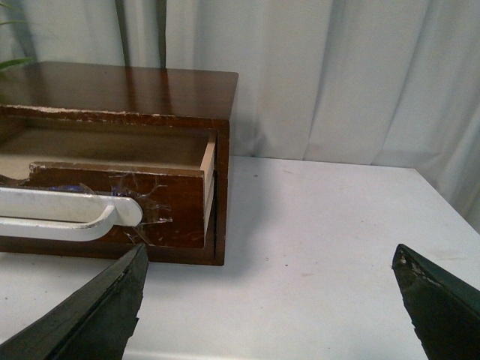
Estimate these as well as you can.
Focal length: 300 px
- Is the target, the drawer located at (x=173, y=206), left or right of where the fingers are? Reply in plain English.
- Horizontally, the drawer located at (x=173, y=206) is offset from the gripper to the left.
- How far must I push the gripper forward so the fingertips line up with the drawer located at (x=173, y=206)? Reply in plain English.
- The forward distance from the fingertips along the gripper's axis to the drawer located at (x=173, y=206) is 5.2 inches.
